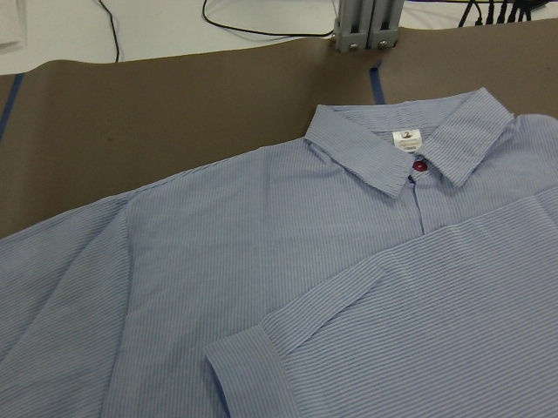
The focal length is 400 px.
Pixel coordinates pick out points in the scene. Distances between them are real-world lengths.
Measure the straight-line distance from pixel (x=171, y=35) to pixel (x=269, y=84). about 31.2 cm
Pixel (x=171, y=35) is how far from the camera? about 65.4 cm
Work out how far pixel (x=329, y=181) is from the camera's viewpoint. about 36.7 cm
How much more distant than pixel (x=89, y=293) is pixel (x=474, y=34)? about 13.1 cm
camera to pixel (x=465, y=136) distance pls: about 37.5 cm
